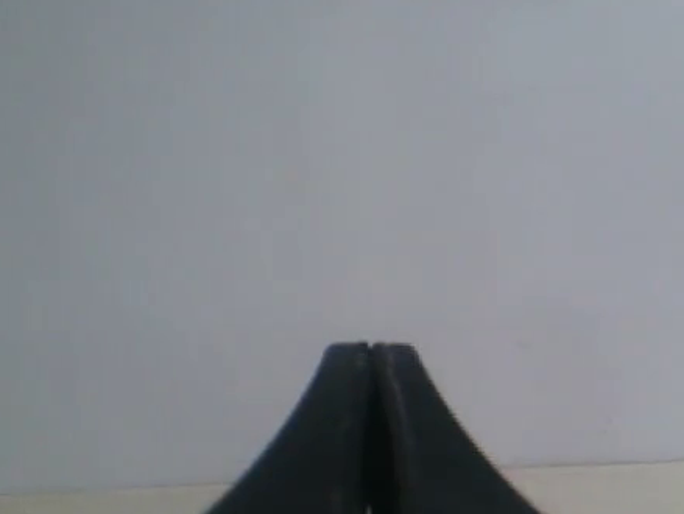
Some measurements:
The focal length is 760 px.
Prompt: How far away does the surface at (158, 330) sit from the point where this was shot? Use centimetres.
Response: roughly 72 centimetres

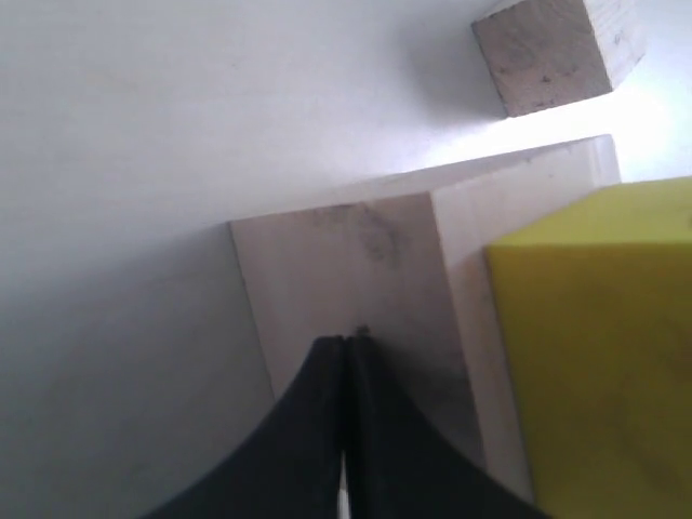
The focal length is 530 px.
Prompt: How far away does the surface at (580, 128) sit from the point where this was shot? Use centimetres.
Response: roughly 30 centimetres

